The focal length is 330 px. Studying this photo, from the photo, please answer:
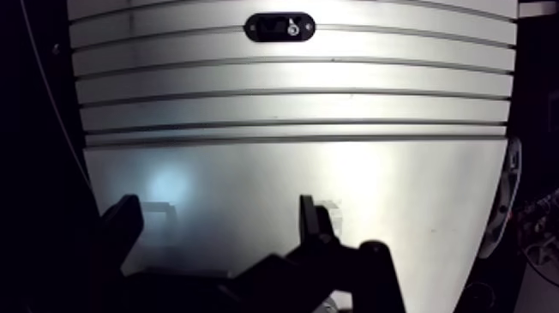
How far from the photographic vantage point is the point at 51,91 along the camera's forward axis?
47.9 cm

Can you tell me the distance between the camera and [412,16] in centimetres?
45.9

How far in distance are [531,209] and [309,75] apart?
6.464 feet

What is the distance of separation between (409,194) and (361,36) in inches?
11.43

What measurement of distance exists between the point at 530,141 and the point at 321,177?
1.761 m

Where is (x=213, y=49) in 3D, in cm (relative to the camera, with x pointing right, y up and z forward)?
(-9.9, 16.3, 47.5)

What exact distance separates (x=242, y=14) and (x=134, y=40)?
179mm

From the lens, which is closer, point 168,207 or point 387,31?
point 387,31

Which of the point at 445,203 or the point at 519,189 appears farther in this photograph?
the point at 519,189

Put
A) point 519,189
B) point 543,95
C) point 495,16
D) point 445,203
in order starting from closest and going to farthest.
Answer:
point 495,16, point 445,203, point 543,95, point 519,189

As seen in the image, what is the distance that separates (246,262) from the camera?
2.012 feet

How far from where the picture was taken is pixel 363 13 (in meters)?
0.459

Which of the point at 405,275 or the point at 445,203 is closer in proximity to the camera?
the point at 445,203

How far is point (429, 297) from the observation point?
664 mm

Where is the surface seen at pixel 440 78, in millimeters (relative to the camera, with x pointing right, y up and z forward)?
(271, 133, 496)

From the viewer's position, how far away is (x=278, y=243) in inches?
23.56

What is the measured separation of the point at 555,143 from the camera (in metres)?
1.559

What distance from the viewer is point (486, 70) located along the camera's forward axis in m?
0.493

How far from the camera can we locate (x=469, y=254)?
620mm

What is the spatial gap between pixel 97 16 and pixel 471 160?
707 mm

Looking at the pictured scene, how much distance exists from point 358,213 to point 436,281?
28.8 centimetres

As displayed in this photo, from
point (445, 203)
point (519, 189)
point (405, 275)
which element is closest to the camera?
point (445, 203)

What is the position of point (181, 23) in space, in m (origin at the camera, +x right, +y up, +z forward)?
(-0.149, 0.204, 0.458)
